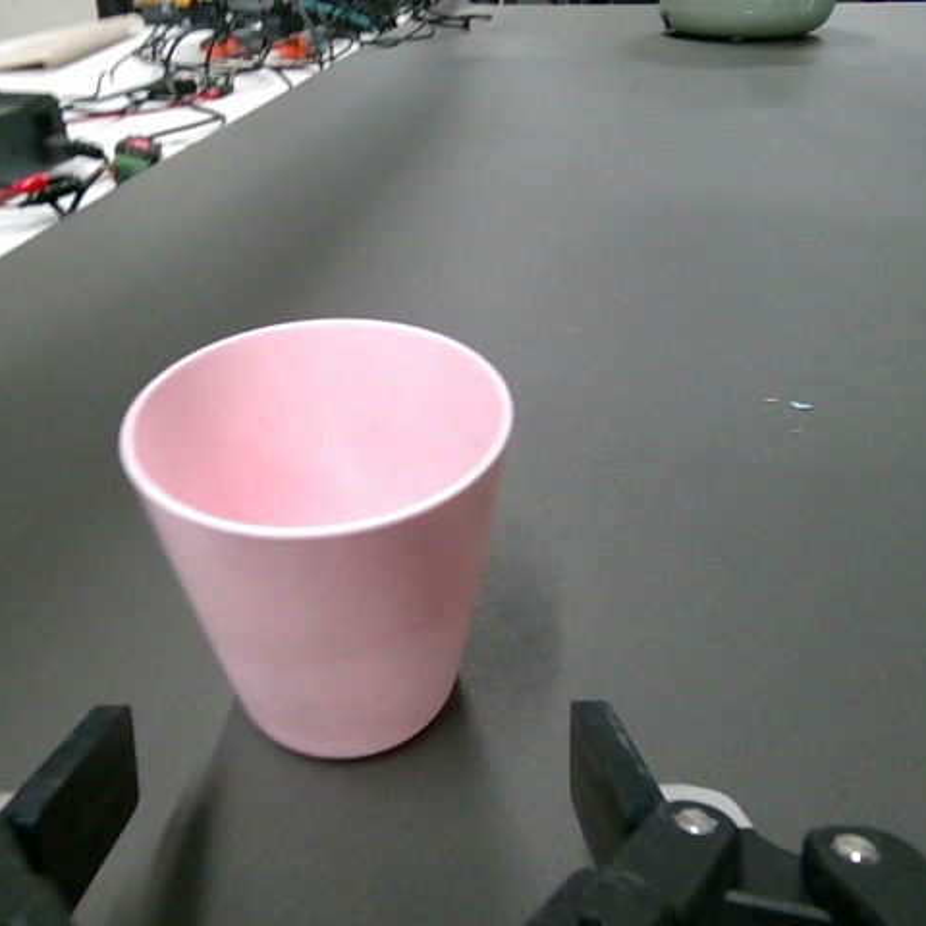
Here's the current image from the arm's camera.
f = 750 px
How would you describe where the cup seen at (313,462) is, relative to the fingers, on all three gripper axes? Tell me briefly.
I'd say 1.3 cm to the left, 6.2 cm up and 3.5 cm forward.

